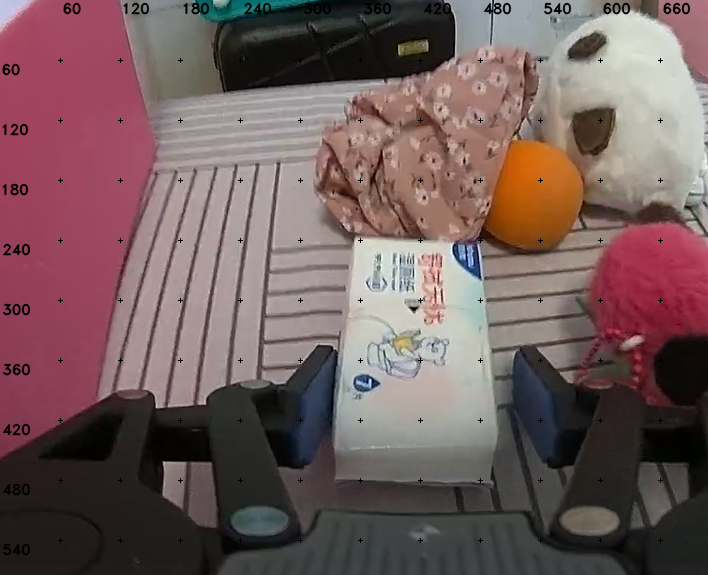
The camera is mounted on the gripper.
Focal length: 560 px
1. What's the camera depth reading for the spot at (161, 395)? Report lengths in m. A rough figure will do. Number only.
0.17
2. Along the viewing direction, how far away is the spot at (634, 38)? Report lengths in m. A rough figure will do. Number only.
0.18
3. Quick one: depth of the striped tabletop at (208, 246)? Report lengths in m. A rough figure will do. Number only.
0.22
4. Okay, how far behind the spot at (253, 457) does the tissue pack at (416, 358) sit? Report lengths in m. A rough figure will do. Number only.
0.06
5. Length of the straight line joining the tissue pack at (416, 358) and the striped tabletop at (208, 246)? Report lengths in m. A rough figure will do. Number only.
0.11
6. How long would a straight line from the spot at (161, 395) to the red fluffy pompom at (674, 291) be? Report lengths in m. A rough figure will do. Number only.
0.15
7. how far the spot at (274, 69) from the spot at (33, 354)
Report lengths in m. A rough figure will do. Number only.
0.69
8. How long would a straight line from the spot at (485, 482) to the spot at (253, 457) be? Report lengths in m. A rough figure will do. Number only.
0.08
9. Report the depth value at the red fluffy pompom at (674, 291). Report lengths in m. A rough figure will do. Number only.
0.13
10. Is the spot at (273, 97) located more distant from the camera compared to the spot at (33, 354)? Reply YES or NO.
YES
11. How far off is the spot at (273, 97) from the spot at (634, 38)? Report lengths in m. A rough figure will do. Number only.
0.19
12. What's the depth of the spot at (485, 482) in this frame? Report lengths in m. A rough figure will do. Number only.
0.14
